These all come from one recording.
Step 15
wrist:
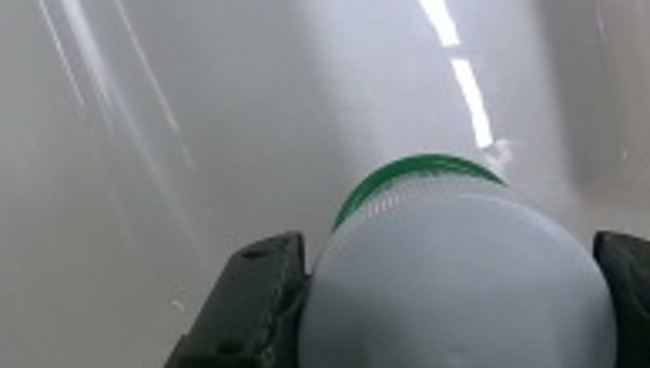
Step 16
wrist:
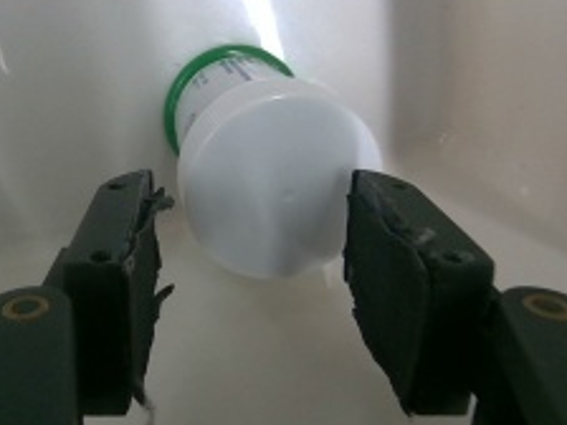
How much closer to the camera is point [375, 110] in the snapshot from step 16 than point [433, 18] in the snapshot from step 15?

4.4 centimeters

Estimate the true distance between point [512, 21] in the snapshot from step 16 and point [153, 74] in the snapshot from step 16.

~9.7 centimeters

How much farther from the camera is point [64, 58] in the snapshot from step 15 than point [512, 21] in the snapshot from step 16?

5.6 centimeters

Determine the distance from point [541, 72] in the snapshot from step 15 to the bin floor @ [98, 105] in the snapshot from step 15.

~12.6 centimeters

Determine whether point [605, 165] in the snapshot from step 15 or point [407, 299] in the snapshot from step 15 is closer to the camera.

point [407, 299] in the snapshot from step 15

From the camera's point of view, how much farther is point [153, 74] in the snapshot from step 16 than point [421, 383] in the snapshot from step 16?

~6.3 centimeters

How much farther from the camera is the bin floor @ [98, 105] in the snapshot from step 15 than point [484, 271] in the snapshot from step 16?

13.6 centimeters

